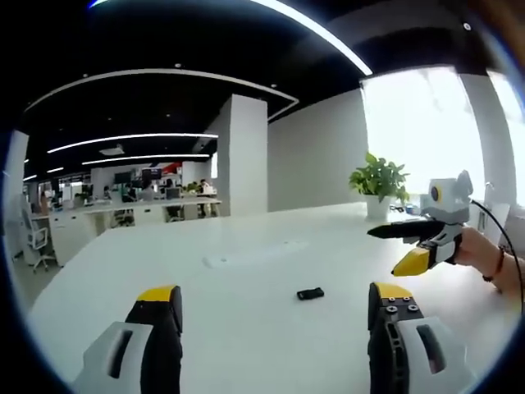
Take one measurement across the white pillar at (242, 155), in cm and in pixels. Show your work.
True size ~ 85.5 cm
Opposite edges: (218, 155), (267, 155)
Apparent size = 267 - 218 = 49 px
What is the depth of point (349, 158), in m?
2.30
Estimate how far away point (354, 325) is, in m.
0.16
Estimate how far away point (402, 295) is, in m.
0.07
